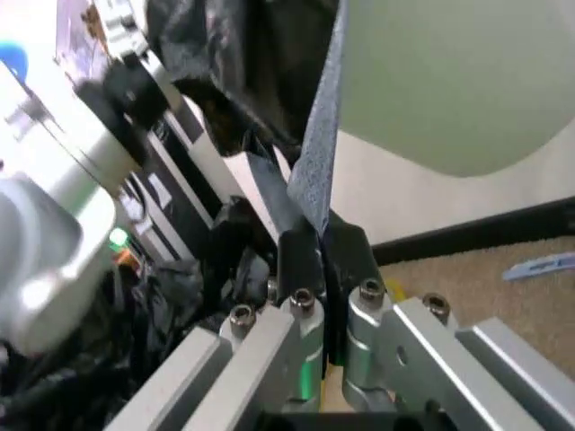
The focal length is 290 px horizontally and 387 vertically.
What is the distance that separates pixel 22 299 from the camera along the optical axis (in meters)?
0.20

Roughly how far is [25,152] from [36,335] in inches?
3.92

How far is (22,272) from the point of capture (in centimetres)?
19.8

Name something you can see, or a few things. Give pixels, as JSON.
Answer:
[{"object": "film", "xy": [321, 145]}]

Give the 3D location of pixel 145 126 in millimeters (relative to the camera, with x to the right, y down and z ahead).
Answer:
(-120, -60, 251)

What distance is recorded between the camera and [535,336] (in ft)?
1.36

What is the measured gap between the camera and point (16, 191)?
0.668ft

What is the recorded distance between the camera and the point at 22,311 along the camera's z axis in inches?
7.83

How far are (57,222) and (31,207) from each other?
0.052ft

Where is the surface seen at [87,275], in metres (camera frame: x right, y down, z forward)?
(-0.150, 0.032, 0.221)

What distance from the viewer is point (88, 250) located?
0.22 metres

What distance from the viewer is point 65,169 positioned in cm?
21.6

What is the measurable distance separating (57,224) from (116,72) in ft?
0.33

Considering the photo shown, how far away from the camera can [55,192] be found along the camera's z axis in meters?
0.21
